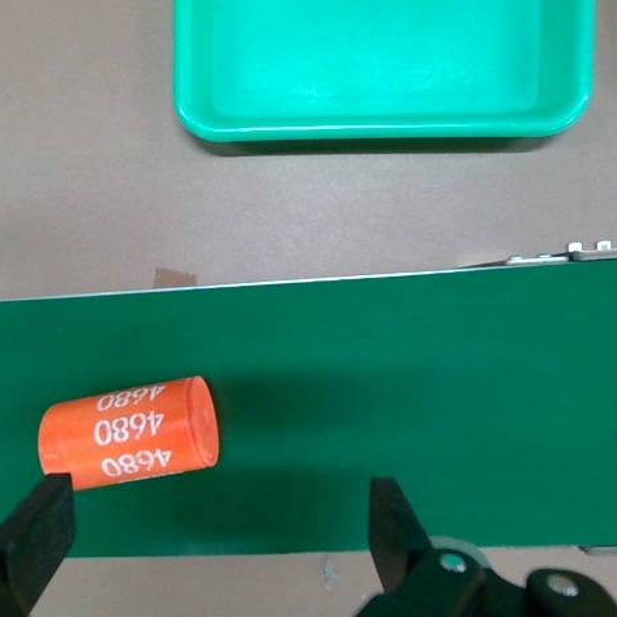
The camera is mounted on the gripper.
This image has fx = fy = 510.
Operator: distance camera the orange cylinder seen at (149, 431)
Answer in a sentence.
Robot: The orange cylinder seen at (149, 431) appears at a camera distance of 225 millimetres.
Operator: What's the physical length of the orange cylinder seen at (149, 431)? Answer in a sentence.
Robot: The physical length of the orange cylinder seen at (149, 431) comes to roughly 83 millimetres.
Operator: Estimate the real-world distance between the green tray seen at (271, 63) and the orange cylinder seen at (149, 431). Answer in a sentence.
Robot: The distance of the green tray seen at (271, 63) from the orange cylinder seen at (149, 431) is about 250 millimetres.
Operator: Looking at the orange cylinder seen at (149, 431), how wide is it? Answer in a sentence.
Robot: The true width of the orange cylinder seen at (149, 431) is 41 millimetres.
